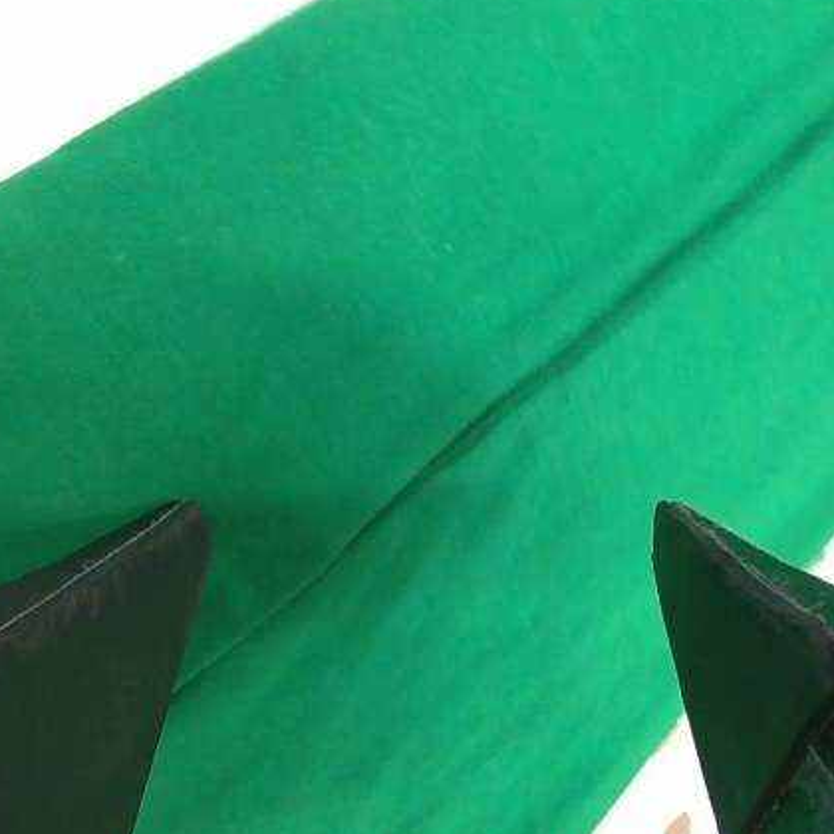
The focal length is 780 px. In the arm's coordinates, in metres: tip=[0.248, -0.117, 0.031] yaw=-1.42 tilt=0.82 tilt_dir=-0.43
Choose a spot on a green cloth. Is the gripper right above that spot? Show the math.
Green cloth: at (594, 215)
Going straight down, the gripper lands at: (397, 499)
Offset right in the picture ≈ 0.052 m
Offset up in the picture ≈ 0.059 m
Picture right, in the arm's axes = (cos(yaw), sin(yaw)) = (cos(-1.42), sin(-1.42)) = (0.150, -0.989)
Picture up, in the arm's axes = (-sin(yaw), cos(yaw)) = (0.989, 0.150)
Move = offset right · picture right + offset up · picture up = 0.052 · (0.150, -0.989) + 0.059 · (0.989, 0.150) = (0.066, -0.043) m
Goal = tip + move = (0.248, -0.117) + (0.066, -0.043) = (0.314, -0.160) m
Length of the move = √(0.066² + (-0.043)²) = 0.079 m
Lined up (within 0.02 m)? 0.079 ≥ 0.02, so no
